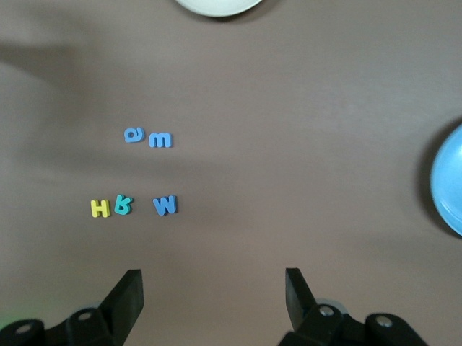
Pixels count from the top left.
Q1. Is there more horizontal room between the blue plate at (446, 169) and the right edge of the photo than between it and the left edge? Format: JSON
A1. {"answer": "no"}

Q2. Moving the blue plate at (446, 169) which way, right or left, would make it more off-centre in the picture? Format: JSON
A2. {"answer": "right"}

